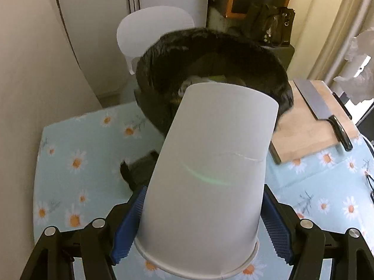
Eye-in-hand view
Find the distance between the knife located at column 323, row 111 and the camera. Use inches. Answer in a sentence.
Seen from the camera, the knife located at column 323, row 111 lies at a depth of 17.8 inches.
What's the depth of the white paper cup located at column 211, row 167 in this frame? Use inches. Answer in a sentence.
In this image, the depth of the white paper cup located at column 211, row 167 is roughly 2.8 inches.
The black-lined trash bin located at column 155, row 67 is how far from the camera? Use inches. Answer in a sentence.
The camera's distance to the black-lined trash bin located at column 155, row 67 comes out to 11.9 inches.
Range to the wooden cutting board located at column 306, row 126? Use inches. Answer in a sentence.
Looking through the camera, the wooden cutting board located at column 306, row 126 is about 16.8 inches away.
